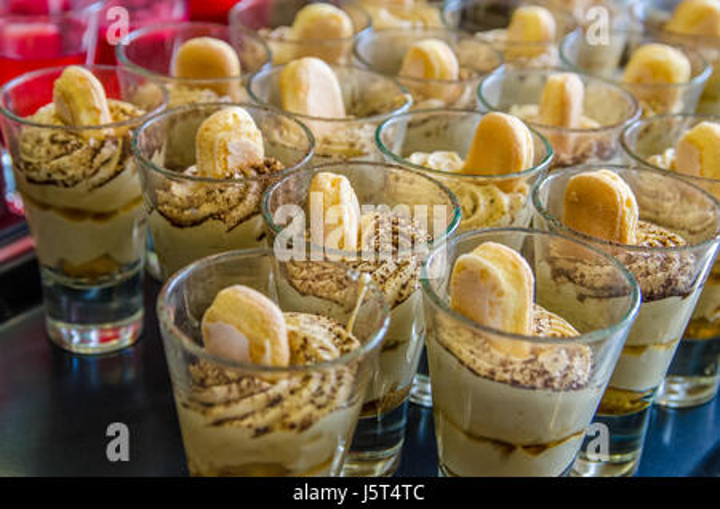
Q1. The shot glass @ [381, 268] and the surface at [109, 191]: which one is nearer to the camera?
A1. The shot glass @ [381, 268]

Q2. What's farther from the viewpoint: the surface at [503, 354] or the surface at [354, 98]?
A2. The surface at [354, 98]

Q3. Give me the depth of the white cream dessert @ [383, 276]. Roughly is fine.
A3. Approx. 0.39 meters

